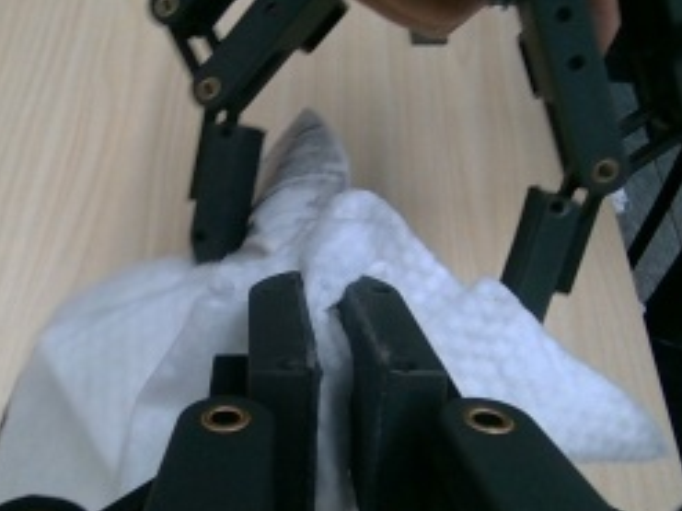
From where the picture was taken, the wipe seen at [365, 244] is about 4.1 inches away.
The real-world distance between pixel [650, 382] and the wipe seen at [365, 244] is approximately 8.3 inches.
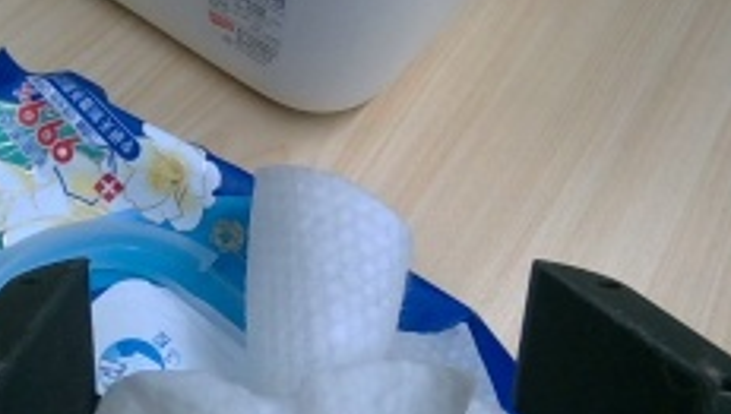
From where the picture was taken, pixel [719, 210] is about 10.9 inches away.
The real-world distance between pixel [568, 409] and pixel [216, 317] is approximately 3.5 inches.
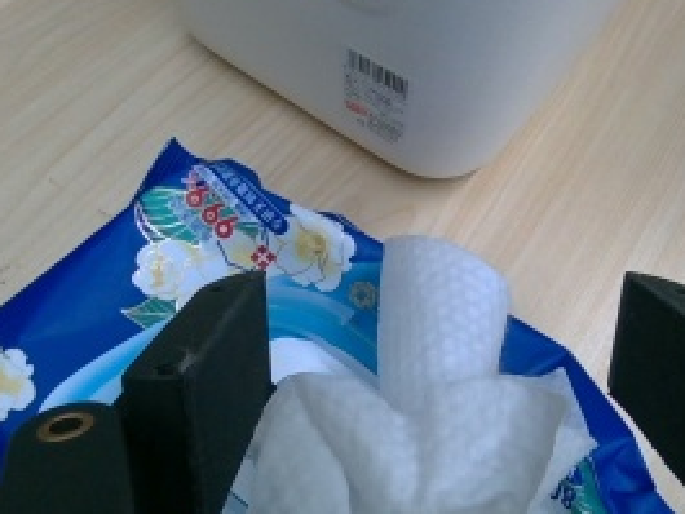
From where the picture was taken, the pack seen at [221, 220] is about 6.7 inches away.
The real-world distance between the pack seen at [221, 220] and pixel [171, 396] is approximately 4.2 inches.
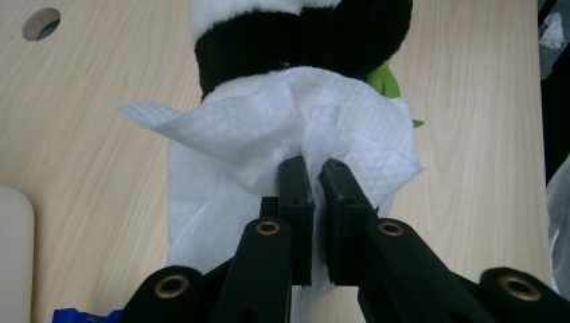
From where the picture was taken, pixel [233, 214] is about 4.2 inches away.
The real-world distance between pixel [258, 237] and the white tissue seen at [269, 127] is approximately 1.9 inches.
